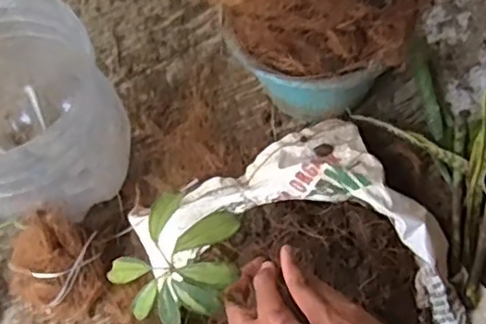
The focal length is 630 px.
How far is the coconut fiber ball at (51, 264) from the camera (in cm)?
79.1
